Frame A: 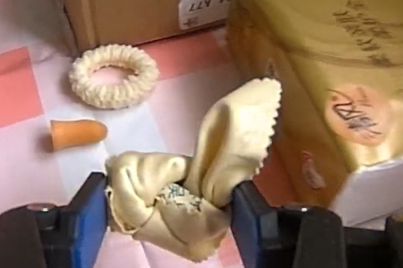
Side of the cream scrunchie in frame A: left.
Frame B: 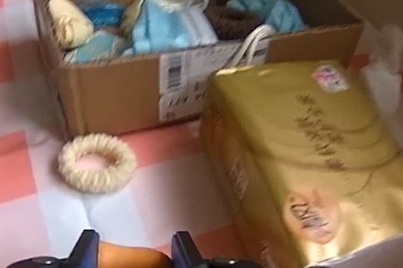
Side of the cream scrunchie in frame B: left.
